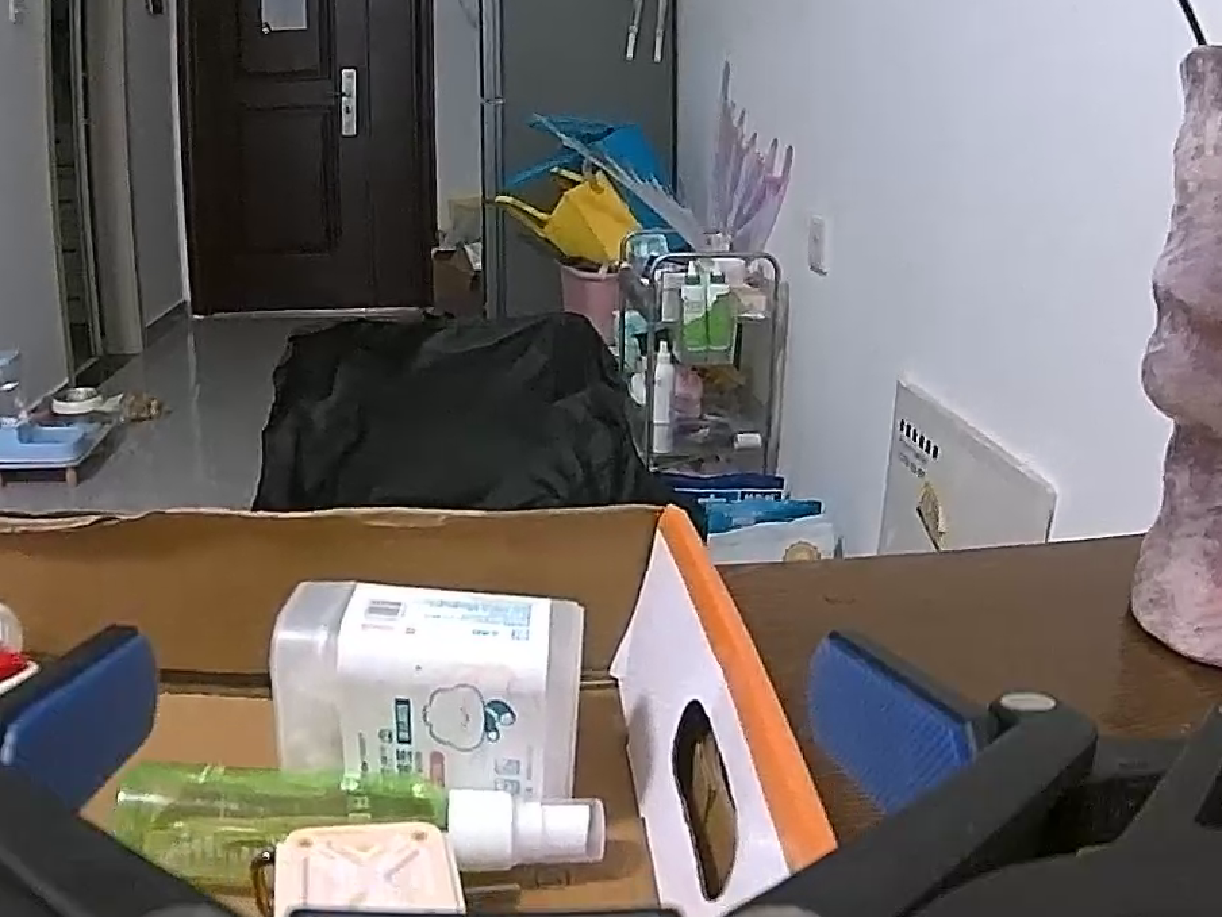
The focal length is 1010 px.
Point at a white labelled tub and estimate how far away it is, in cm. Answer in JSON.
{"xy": [431, 676], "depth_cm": 26.0}
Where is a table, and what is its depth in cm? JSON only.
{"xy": [999, 616], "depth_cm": 38.7}
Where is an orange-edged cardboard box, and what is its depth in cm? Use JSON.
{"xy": [702, 602], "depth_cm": 27.4}
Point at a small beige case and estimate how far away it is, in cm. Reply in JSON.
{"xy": [364, 873], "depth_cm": 21.5}
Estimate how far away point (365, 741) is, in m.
0.266
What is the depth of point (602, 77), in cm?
277.3
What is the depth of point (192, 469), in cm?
272.1
